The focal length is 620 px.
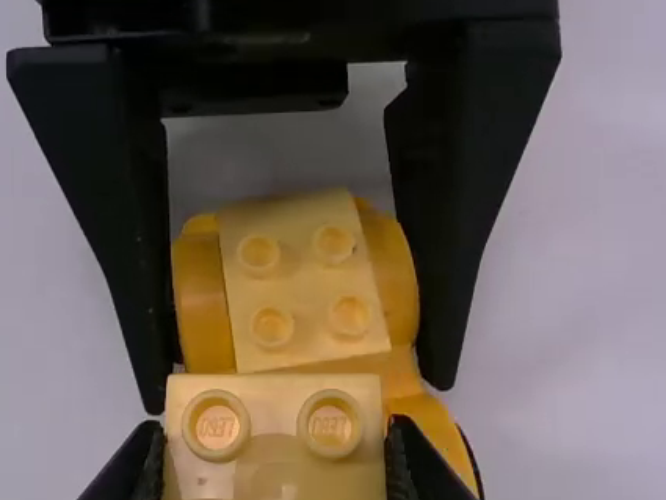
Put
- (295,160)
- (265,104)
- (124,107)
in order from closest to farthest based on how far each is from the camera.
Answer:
1. (124,107)
2. (265,104)
3. (295,160)

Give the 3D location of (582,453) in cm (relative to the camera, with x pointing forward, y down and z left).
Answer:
(16.1, 5.1, -6.2)

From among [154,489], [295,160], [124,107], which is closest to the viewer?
[154,489]

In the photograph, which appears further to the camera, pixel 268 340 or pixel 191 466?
pixel 268 340

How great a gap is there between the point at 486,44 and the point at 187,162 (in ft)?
0.334

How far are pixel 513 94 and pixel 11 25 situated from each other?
174 millimetres

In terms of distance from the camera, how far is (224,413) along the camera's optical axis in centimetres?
8.8

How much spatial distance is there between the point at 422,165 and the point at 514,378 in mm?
66

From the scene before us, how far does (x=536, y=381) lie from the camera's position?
6.59 inches

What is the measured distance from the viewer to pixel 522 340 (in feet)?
0.564

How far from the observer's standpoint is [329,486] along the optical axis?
86 mm

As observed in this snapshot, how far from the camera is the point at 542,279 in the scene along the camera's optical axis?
18.0cm

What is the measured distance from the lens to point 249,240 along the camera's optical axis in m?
0.124

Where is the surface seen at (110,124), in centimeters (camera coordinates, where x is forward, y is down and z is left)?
(10.7, -2.3, 4.0)

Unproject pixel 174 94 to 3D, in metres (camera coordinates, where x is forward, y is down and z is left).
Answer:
(0.147, -0.038, 0.039)

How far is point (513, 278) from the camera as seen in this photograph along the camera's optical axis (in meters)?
0.179

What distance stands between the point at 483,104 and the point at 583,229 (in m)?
0.086

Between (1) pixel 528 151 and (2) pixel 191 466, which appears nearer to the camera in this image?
(2) pixel 191 466

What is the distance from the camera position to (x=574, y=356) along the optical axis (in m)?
0.171

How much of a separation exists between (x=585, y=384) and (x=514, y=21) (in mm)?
99

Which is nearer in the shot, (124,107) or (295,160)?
(124,107)

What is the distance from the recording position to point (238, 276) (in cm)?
12.2

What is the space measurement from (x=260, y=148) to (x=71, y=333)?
78 mm
